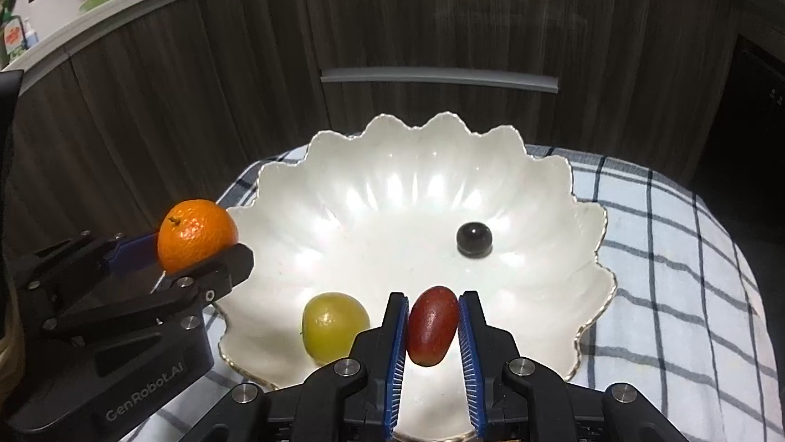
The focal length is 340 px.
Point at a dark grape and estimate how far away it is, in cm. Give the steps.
Pixel: (473, 239)
Edge pixels: (474, 222), (474, 259)
Size in pixels = 259 − 222 = 37 px
Actual size ≈ 3.0 cm
Distance = focal length × actual size / size in pixels = 340 × 3.0 / 37 = 27.6 cm
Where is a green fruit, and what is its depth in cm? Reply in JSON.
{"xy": [335, 325], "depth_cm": 18.9}
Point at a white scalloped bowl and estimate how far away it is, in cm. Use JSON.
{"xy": [417, 183], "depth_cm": 32.7}
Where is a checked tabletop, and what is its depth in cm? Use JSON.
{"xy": [677, 272], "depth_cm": 24.6}
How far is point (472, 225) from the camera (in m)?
0.267
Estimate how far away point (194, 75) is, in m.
0.757
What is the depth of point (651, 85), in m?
0.621
